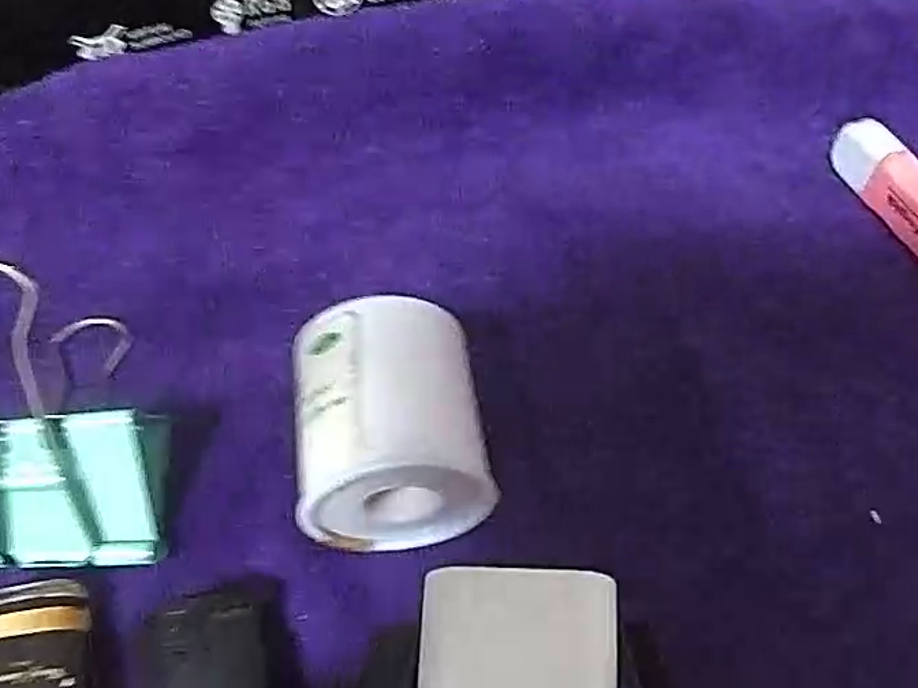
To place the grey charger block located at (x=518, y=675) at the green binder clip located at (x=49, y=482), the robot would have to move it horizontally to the left in the image.
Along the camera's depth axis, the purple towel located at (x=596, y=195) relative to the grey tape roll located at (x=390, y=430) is farther.
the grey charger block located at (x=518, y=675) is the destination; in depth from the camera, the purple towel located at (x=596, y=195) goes closer
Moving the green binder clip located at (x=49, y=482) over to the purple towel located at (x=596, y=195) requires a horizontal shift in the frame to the right.
